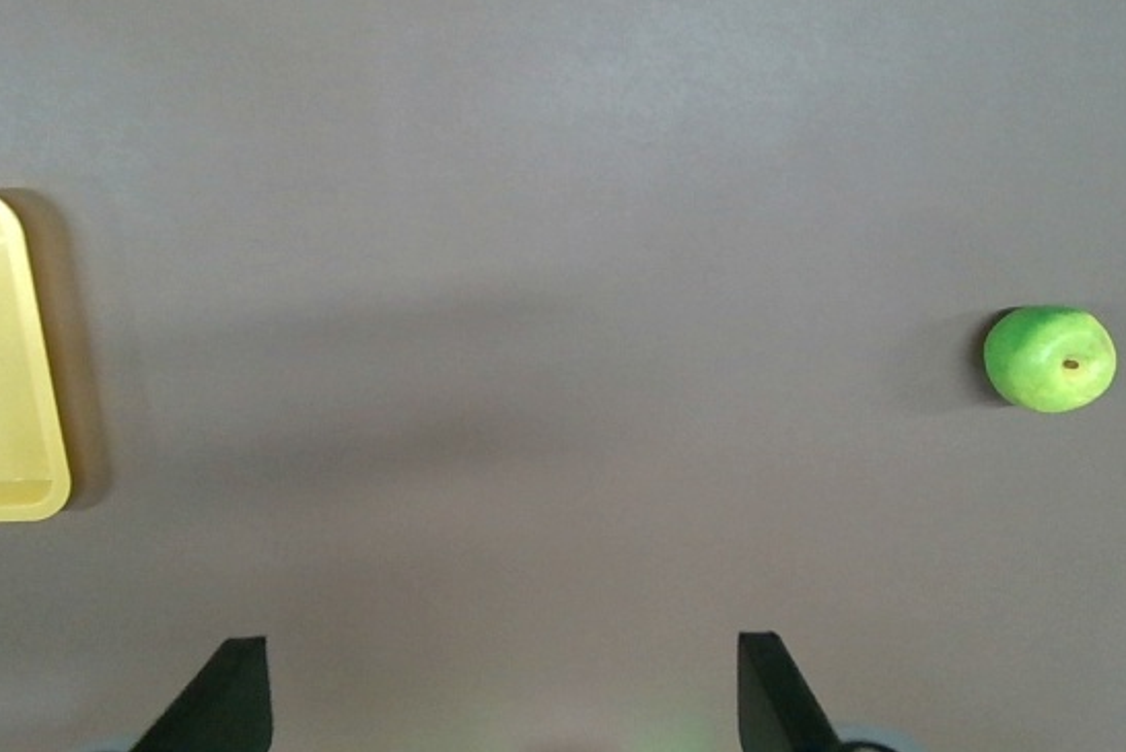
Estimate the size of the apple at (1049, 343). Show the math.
True size ~ 7.9 cm
Endpoints: (1049, 305), (1049, 413)
Size in the image = 413 - 305 = 108 px
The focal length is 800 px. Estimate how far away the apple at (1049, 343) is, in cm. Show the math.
Distance from the camera = focal length * true size / size in the image = 800 * 7.9 / 108 = 58.5 cm
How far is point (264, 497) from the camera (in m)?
0.668
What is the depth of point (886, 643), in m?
0.690
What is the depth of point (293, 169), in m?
0.604
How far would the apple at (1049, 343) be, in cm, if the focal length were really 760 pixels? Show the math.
Distance from the camera = focal length * true size / size in the image = 760 * 7.9 / 108 = 55.6 cm
